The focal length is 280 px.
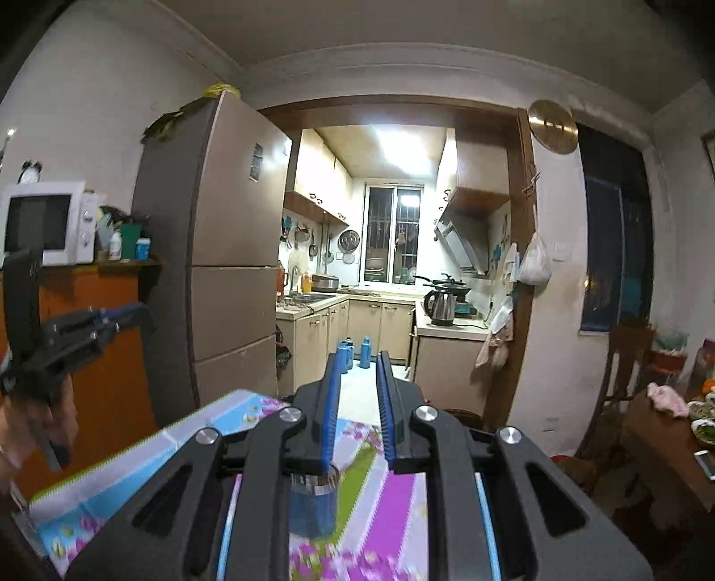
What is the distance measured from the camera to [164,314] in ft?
2.888

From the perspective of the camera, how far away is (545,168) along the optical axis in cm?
111.6

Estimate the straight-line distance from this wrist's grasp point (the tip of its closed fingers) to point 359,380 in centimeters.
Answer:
267.0

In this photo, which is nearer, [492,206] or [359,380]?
[492,206]

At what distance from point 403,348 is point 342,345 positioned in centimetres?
72.9

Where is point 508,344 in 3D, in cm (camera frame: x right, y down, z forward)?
(81.4, 26.5, 132.5)

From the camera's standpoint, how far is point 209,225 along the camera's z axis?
863mm

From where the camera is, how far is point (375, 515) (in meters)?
0.361

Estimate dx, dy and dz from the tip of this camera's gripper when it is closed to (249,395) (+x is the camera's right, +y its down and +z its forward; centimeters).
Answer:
(-33.6, 26.7, 62.5)

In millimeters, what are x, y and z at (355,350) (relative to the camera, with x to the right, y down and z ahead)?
(-49, 649, 3237)

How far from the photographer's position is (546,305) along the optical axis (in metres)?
1.187

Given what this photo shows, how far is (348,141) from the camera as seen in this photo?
2.362 metres

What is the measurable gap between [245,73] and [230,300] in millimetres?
1680

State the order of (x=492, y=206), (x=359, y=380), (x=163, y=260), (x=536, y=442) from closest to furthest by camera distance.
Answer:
(x=163, y=260), (x=536, y=442), (x=492, y=206), (x=359, y=380)

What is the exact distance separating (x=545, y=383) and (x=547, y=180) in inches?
43.80

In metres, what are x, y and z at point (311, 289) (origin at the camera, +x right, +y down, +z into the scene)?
(-0.561, -0.080, 3.219)

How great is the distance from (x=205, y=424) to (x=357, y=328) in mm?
2679

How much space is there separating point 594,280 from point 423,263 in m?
2.421

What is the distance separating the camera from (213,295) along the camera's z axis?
36.63 inches

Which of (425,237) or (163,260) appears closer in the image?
(163,260)

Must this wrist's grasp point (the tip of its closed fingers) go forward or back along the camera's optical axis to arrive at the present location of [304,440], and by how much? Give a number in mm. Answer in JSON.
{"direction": "back", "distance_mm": 60}

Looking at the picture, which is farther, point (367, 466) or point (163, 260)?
point (163, 260)

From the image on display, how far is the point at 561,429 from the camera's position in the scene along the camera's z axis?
120.6 centimetres

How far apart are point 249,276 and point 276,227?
12.19 inches

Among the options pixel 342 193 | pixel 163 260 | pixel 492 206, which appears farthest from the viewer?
pixel 342 193

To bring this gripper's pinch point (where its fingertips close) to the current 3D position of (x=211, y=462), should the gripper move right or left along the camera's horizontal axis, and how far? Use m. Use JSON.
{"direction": "left", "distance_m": 0.037}

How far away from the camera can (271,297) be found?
4.347 feet
